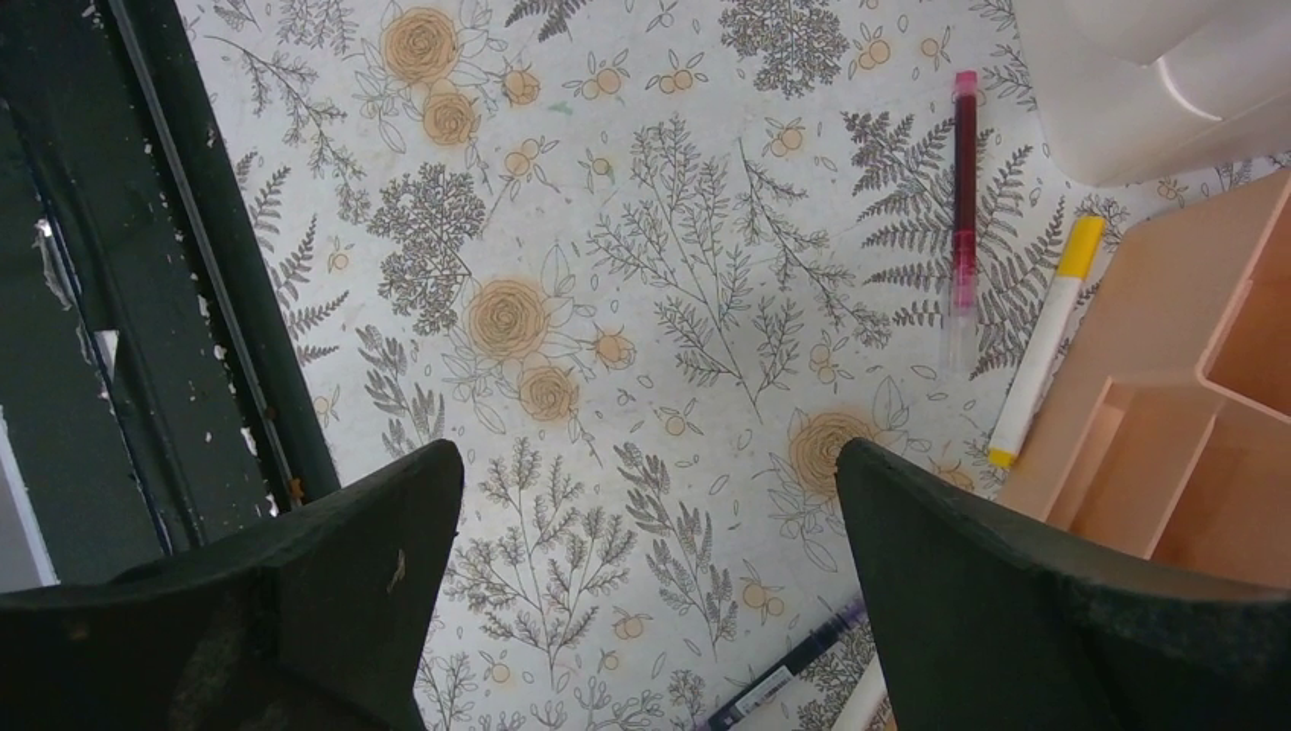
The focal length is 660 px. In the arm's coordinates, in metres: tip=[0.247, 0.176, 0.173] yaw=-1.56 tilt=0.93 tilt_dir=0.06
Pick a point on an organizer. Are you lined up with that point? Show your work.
Organizer: pixel (1154, 460)
Spot straight below the gripper: (675, 429)
Offset right in the picture ≈ 0.191 m
Offset up in the picture ≈ -0.011 m
Picture right, in the arm's axes = (cos(yaw), sin(yaw)) = (cos(-1.56), sin(-1.56)) = (0.011, -1.000)
Picture up, in the arm's axes = (-sin(yaw), cos(yaw)) = (1.000, 0.011)
Move = offset right * picture right + offset up * picture up = 0.191 * (0.011, -1.000) + (-0.011) * (1.000, 0.011) = (-0.009, -0.191) m
New position = tip + move = (0.247, 0.176) + (-0.009, -0.191) = (0.238, -0.015) m
Length of the move = sqrt((-0.009)^2 + (-0.191)^2) = 0.191 m
Lined up (within 0.02 m)? 0.191 >= 0.02, so no
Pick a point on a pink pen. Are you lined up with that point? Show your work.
Pink pen: pixel (961, 312)
Spot straight below the gripper: (675, 429)
Offset right in the picture ≈ 0.133 m
Offset up in the picture ≈ 0.054 m
Picture right, in the arm's axes = (cos(yaw), sin(yaw)) = (cos(-1.56), sin(-1.56)) = (0.011, -1.000)
Picture up, in the arm's axes = (-sin(yaw), cos(yaw)) = (1.000, 0.011)
Move = offset right * picture right + offset up * picture up = 0.133 * (0.011, -1.000) + 0.054 * (1.000, 0.011) = (0.055, -0.132) m
New position = tip + move = (0.247, 0.176) + (0.055, -0.132) = (0.302, 0.044) m
Length of the move = sqrt(0.055^2 + (-0.132)^2) = 0.143 m
Lined up (within 0.02 m)? 0.143 >= 0.02, so no
